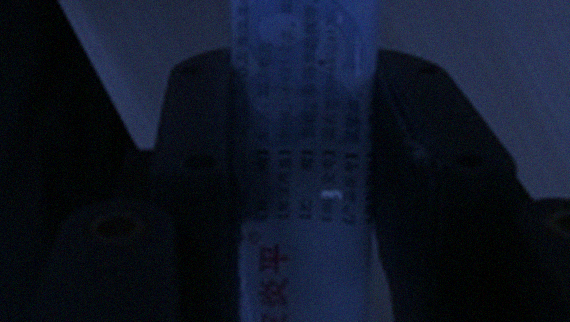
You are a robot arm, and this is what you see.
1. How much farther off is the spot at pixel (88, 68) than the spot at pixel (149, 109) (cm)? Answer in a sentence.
From the camera, the spot at pixel (88, 68) is more distant than the spot at pixel (149, 109) by 6.5 cm.
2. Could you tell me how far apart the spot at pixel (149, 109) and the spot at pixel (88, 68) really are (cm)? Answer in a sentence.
In the real scene, the spot at pixel (149, 109) and the spot at pixel (88, 68) are separated by 8.1 cm, point to point.
